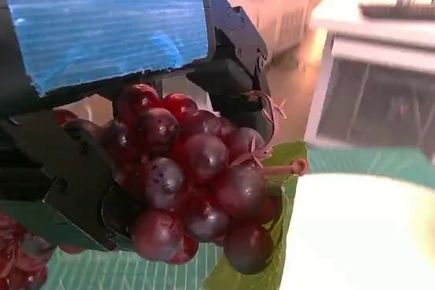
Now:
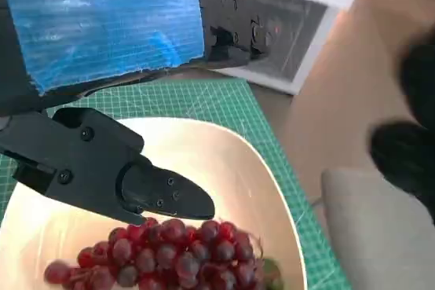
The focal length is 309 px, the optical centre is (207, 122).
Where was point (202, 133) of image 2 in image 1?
[396, 197]
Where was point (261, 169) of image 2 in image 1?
out of view
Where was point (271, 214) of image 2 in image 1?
out of view
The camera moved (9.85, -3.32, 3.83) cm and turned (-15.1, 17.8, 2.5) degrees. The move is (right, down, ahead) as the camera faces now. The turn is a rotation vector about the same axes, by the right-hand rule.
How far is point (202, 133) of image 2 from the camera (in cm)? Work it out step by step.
Same point in image 1: (396, 197)
Lens distortion: small
Corrected for the turn = (396, 197) rotated by (15.1, -17.8, -2.5) degrees = (280, 104)
Disparity in x = 280 - 202 = 78 px
Pixels from centre = 280 - 207 = 73 px
Depth = (focal length × move right - pixels from centre × move ahead) / disparity = (309 × 9.85 - 73 × 3.83) / 78 = (3043.65 - 279.59) / 78 = 2764.06 / 78 = 35.4 cm
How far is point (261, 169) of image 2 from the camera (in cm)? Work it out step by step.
Same point in image 1: out of view, so can't triangulate
Depth by eye ≈ 31.8 cm
